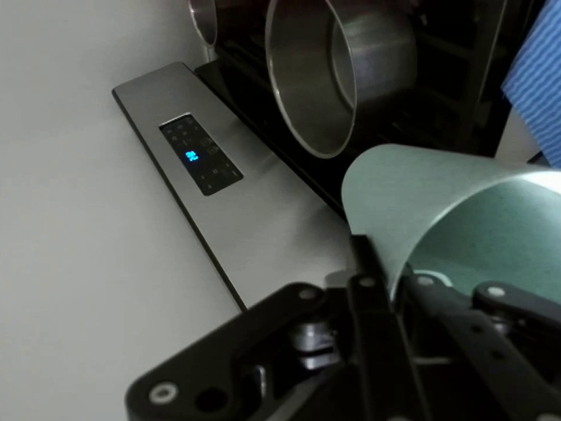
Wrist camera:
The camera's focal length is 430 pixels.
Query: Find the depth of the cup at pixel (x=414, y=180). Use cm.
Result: Approximately 15.9 centimetres.
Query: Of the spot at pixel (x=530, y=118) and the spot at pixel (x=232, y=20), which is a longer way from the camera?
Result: The spot at pixel (x=232, y=20).
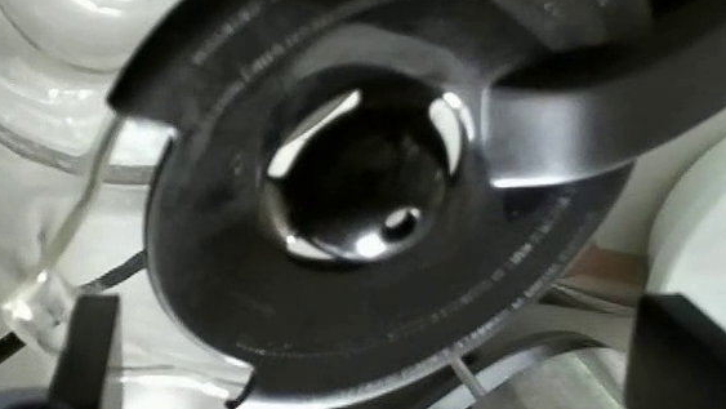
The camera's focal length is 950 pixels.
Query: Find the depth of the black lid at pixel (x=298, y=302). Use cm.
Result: Approximately 17.0 centimetres.
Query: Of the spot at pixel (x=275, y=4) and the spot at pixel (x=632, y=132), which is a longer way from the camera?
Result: The spot at pixel (x=632, y=132).
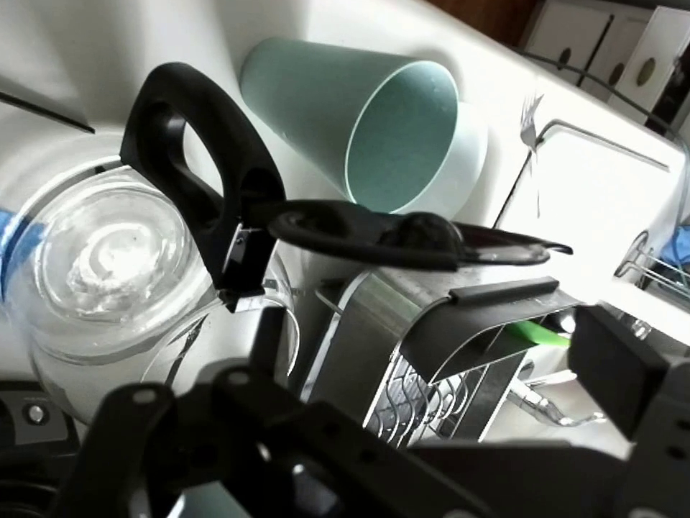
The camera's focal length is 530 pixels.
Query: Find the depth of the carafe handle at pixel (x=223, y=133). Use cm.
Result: Approximately 24.0 centimetres.
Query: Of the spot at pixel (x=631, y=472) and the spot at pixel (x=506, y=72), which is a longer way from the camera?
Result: The spot at pixel (x=506, y=72).
